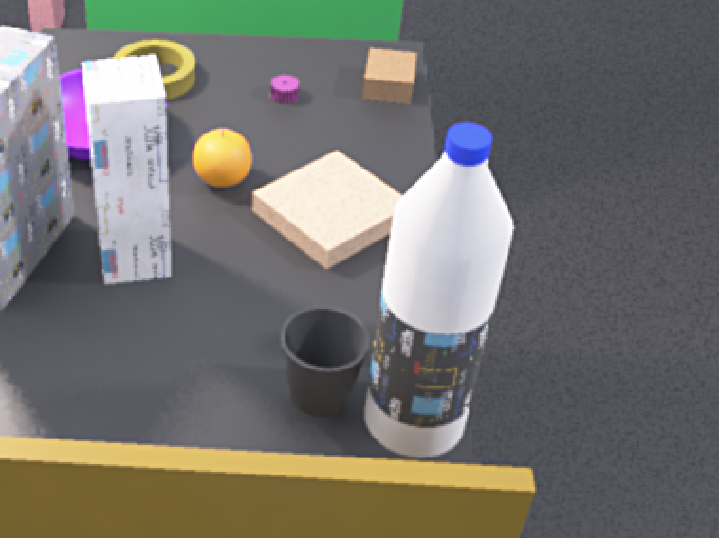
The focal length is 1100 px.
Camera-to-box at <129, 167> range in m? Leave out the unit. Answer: 1.00
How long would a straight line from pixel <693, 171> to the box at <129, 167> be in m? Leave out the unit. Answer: 1.74
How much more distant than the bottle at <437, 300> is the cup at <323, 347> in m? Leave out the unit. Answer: 0.17
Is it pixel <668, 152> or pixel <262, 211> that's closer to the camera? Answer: pixel <262, 211>
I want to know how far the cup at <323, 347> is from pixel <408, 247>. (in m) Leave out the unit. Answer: 0.22
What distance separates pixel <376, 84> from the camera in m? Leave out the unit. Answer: 1.36
